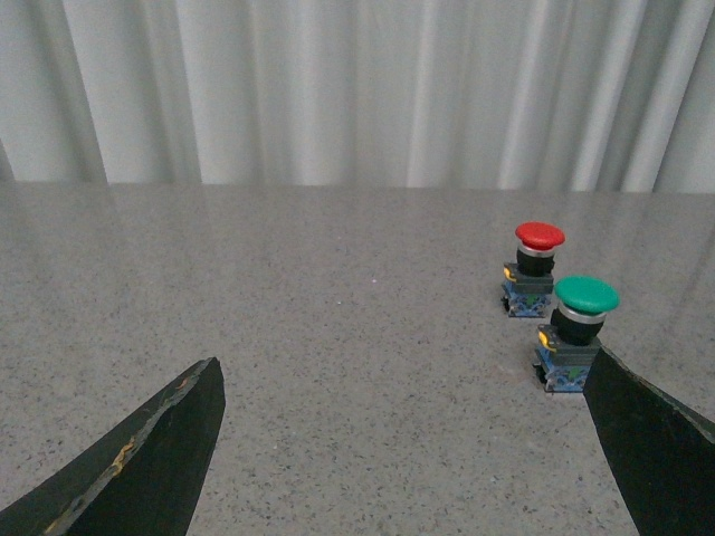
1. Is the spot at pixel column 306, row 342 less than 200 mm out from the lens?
No.
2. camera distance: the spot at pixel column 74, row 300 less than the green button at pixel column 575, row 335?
No.
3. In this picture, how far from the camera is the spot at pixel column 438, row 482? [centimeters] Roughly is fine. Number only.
24
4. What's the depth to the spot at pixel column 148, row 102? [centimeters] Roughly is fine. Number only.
65
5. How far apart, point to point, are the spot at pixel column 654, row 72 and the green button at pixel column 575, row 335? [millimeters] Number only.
557
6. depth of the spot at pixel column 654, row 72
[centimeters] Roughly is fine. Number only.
63
